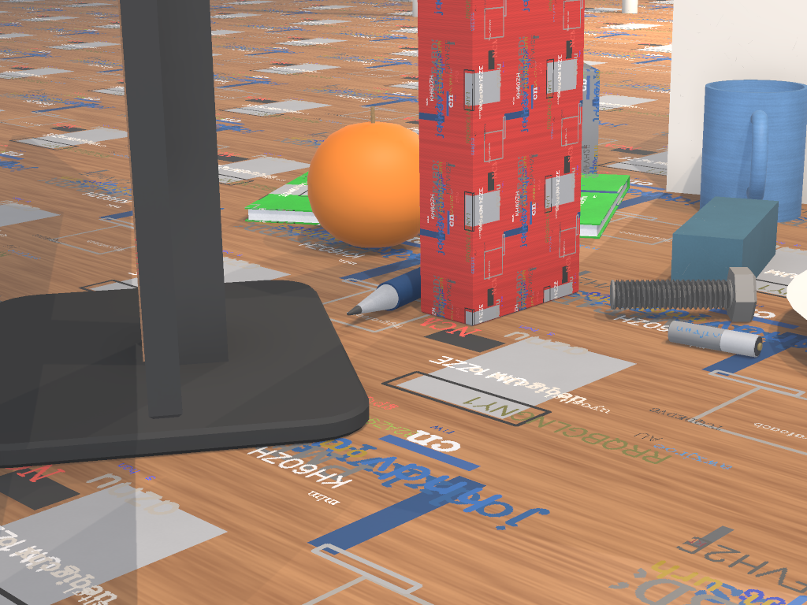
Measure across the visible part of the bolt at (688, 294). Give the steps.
Real span ~ 7.2 cm
Endpoints: (610, 294), (756, 294)
Apparent span = 756 - 610 = 146 px
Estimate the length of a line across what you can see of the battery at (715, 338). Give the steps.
Real span ~ 4.5 cm
Endpoints: (669, 330), (761, 346)
Apparent span = sqrt((761 - 669)**2 + (346 - 330)**2) = 93 px
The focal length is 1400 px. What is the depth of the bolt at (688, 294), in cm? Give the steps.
Depth = focal length * real span / apparent span = 1400 * 7.2 / 146 = 69.0 cm
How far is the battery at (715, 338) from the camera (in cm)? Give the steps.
Depth = focal length * real span / apparent span = 1400 * 4.5 / 93 = 67.7 cm
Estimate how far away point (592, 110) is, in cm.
106.8
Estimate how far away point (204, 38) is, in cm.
58.9
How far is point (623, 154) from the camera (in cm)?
116.7
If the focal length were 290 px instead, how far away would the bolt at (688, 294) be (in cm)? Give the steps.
Depth = focal length * real span / apparent span = 290 * 7.2 / 146 = 14.3 cm
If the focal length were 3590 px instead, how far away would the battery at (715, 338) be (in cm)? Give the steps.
Depth = focal length * real span / apparent span = 3590 * 4.5 / 93 = 173.7 cm
